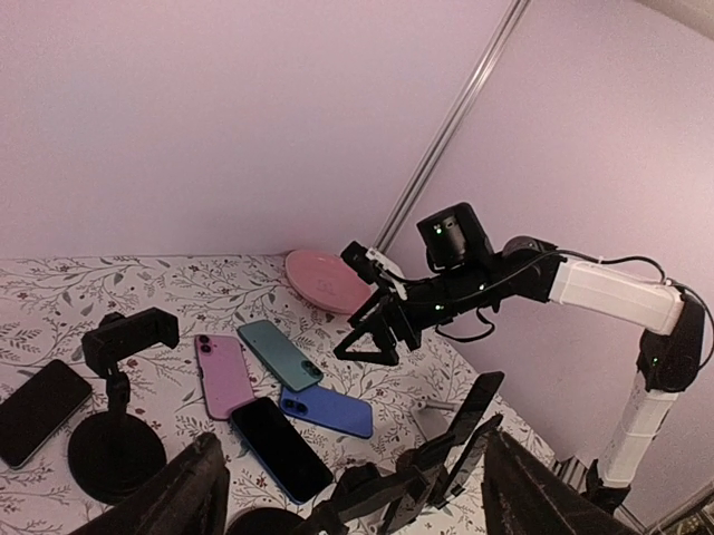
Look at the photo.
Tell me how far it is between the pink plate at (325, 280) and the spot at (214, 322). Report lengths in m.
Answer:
They're about 0.304 meters apart.
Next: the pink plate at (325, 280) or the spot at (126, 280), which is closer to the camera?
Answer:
The spot at (126, 280) is in front.
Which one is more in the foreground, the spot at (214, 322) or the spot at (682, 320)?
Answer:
The closer one is the spot at (682, 320).
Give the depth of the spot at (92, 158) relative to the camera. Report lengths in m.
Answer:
Looks like 0.450 meters.
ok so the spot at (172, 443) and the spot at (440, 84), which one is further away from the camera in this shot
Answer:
My answer is the spot at (440, 84).
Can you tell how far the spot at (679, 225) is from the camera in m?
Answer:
Approximately 0.547 meters.
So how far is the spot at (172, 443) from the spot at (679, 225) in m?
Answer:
~0.903 meters
